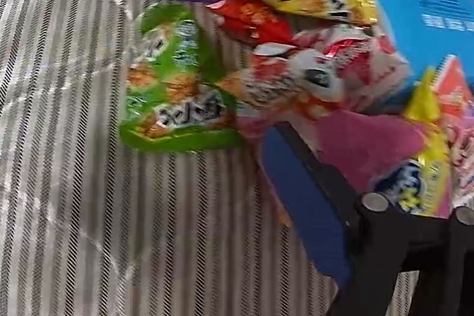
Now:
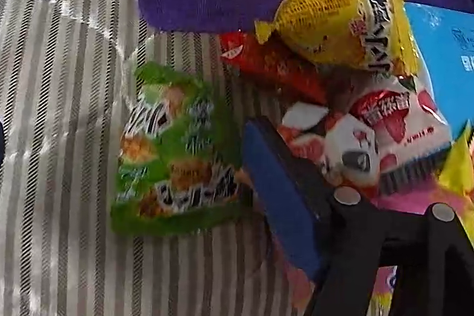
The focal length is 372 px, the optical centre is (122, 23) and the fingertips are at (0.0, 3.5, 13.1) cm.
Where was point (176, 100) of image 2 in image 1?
[168, 26]
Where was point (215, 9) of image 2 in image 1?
out of view
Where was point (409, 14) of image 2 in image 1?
out of view
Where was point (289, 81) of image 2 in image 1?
[263, 26]
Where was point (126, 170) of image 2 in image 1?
[133, 97]
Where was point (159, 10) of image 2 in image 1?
out of view
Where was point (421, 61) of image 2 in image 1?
[380, 12]
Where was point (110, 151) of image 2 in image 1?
[120, 88]
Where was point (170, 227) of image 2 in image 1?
[169, 145]
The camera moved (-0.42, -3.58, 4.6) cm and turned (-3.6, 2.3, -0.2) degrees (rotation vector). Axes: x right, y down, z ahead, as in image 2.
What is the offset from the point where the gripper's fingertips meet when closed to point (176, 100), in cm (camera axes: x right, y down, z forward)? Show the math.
Same point in image 1: (168, 26)
Lens distortion: small
With the camera's turn undone = (168, 26) rotated by (3.6, -2.3, 0.2) degrees = (153, 3)
Disparity in y = 3 - 100 = -97 px
Pixels from centre = 3 - 23 = -20 px
Depth = (focal length * move down - pixels from centre * move ahead) / disparity = (372 * (-3.58) - (-20) * 4.6) / (-97) = (-1331.76 - (-92)) / (-97) = -1239.76 / (-97) = 12.8 cm
Right of the camera = (x - centre x) * depth / focal length = (176 - 122) * 12.8 / 372 = 1.9 cm
Down from the camera = (y - centre y) * depth / focal length = (100 - 23) * 12.8 / 372 = 2.6 cm
From the fingertips = (right, down, depth) - fingertips = (1.9, 2.6, 12.8) - (0.0, 3.5, 13.1) = (1.9, -0.9, -0.3) cm
Would the fingertips close on that exact spot? yes
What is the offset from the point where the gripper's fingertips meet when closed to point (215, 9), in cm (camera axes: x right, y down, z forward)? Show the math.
Same point in image 1: out of view, so can't triangulate
Estimated depth ≈ 18.6 cm
Right of the camera = (x - centre x) * depth / focal length = (215 - 122) * 18.6 / 372 = 4.7 cm
Down from the camera = (y - centre y) * depth / focal length = (9 - 23) * 18.6 / 372 = -0.7 cm
From the fingertips = (right, down, depth) - fingertips = (4.7, -0.7, 18.6) - (0.0, 3.5, 13.1) = (4.7, -4.2, 5.5) cm
Would the fingertips close on that exact spot? no
